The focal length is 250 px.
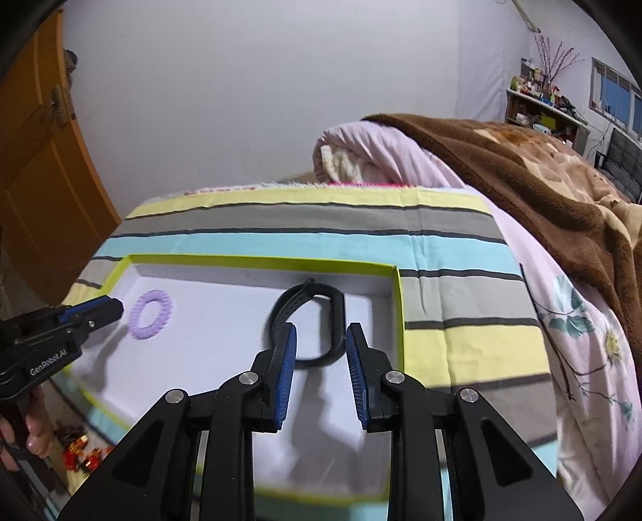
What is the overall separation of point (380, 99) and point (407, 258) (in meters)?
1.289

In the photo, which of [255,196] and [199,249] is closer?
[199,249]

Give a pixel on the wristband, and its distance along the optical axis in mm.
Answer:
[317,305], 189 mm

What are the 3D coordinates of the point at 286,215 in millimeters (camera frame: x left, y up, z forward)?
(37, 62, 277)

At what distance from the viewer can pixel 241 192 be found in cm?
32.8

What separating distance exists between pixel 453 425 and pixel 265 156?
4.234ft

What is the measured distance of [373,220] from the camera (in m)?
0.257

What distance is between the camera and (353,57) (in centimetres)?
88.2

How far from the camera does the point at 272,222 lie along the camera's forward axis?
0.888ft

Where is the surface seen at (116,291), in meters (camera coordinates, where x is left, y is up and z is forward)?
(0.220, -0.025, 0.200)

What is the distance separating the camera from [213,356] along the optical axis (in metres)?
0.165

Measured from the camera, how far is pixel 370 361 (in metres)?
0.089

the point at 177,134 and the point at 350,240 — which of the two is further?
the point at 177,134

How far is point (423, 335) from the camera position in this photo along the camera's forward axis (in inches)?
6.40

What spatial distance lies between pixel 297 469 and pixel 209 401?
0.086m

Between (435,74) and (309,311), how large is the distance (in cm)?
163.5

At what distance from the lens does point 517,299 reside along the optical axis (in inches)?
6.53
